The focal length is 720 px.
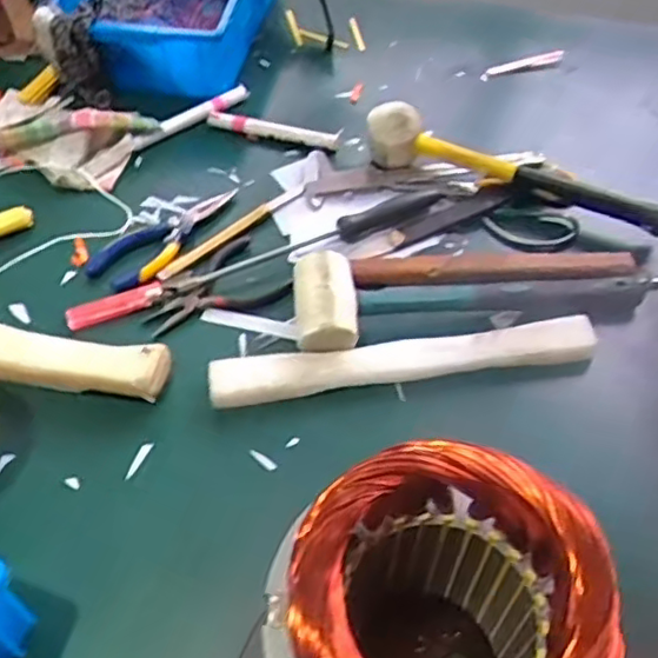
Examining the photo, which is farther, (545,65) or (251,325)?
(545,65)

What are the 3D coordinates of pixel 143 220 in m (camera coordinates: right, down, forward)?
(-0.176, -0.102, 0.682)

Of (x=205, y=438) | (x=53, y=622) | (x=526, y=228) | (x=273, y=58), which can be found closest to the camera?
(x=53, y=622)

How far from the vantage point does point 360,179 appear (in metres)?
0.70

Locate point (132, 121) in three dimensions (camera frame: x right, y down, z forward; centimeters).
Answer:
(-19.7, -20.8, 72.6)

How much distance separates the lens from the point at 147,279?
0.62m

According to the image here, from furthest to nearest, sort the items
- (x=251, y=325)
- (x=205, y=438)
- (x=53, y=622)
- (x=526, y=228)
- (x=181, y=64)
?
(x=181, y=64)
(x=526, y=228)
(x=251, y=325)
(x=205, y=438)
(x=53, y=622)

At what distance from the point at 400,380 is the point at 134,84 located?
0.47 metres

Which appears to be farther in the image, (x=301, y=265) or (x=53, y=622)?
(x=301, y=265)

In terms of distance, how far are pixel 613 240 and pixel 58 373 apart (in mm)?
502

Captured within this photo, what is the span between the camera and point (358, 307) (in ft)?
1.86

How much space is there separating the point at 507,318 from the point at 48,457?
37.6cm

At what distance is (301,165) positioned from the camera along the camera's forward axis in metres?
0.73

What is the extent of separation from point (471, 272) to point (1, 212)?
0.43m

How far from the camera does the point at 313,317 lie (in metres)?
0.54

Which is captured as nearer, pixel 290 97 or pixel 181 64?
pixel 181 64

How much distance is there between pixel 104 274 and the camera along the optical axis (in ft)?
2.07

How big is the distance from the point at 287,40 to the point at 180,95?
17.1cm

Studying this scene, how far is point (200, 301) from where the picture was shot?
60.2cm

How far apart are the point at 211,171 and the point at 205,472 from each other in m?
0.35

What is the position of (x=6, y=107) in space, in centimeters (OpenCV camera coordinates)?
(-34.5, -23.6, 77.5)

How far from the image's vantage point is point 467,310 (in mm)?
594

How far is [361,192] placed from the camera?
0.70m
